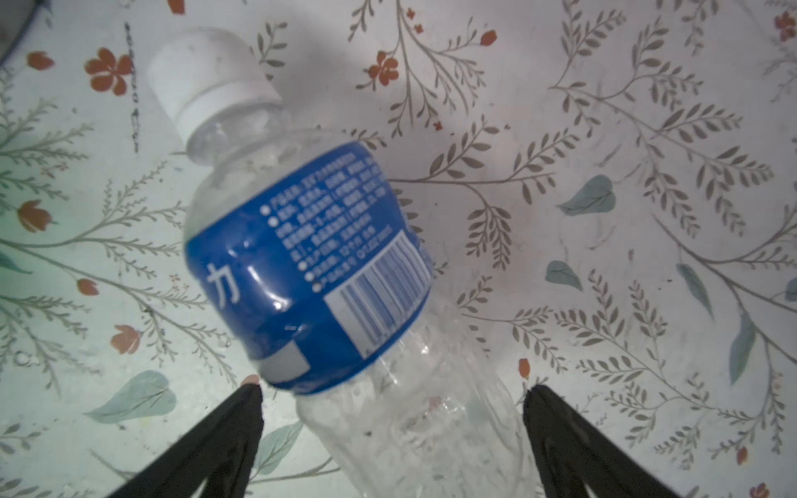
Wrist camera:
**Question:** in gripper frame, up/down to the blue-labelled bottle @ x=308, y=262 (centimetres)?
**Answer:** Just 5.6 cm up.

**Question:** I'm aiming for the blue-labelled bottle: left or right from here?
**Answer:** Left!

